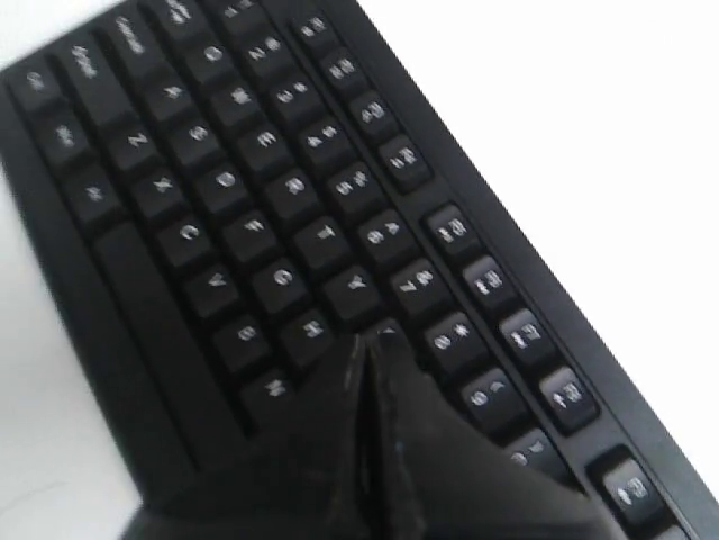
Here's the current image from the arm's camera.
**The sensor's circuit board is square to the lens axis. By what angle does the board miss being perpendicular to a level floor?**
79°

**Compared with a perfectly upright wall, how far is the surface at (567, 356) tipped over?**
80°

